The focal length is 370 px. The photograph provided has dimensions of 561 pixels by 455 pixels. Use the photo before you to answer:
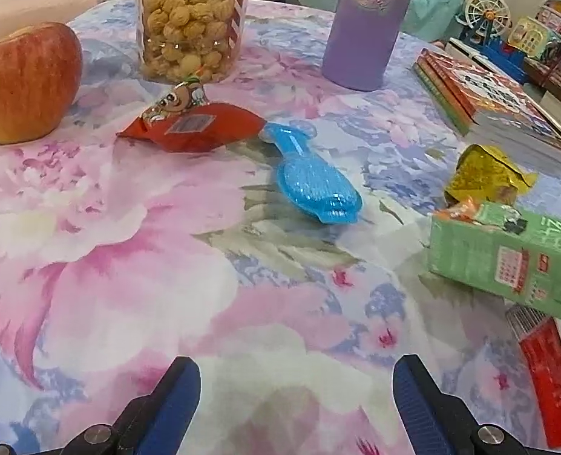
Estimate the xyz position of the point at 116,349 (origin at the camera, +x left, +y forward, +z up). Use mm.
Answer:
(65, 131, -46)

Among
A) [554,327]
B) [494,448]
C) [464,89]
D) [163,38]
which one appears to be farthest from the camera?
[464,89]

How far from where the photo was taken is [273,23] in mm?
442

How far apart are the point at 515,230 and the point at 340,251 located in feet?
0.28

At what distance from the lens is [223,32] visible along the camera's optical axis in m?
0.27

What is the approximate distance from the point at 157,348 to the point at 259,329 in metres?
0.04

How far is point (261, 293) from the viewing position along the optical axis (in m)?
0.16

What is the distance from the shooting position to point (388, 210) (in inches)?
8.36

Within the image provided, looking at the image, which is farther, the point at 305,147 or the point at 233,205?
the point at 305,147

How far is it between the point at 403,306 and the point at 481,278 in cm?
4.1

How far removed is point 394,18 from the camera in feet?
0.94

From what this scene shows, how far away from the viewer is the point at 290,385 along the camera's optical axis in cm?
13.5

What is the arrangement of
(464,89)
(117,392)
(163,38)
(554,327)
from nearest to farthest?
1. (117,392)
2. (554,327)
3. (163,38)
4. (464,89)

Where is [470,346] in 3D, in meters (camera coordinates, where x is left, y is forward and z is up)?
(-0.092, 0.157, -0.056)

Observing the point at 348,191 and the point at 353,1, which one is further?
the point at 353,1

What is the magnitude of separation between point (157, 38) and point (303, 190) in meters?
0.19

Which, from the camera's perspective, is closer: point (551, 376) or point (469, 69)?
point (551, 376)

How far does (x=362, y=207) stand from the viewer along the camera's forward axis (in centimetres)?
21.1

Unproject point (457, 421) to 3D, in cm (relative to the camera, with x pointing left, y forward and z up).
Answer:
(-4.3, 7.4, -4.6)

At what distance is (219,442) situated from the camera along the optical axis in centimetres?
11.6

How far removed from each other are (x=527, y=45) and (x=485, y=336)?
1.77 m

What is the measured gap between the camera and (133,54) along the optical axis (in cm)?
31.6

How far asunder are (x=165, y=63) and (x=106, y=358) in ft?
0.80
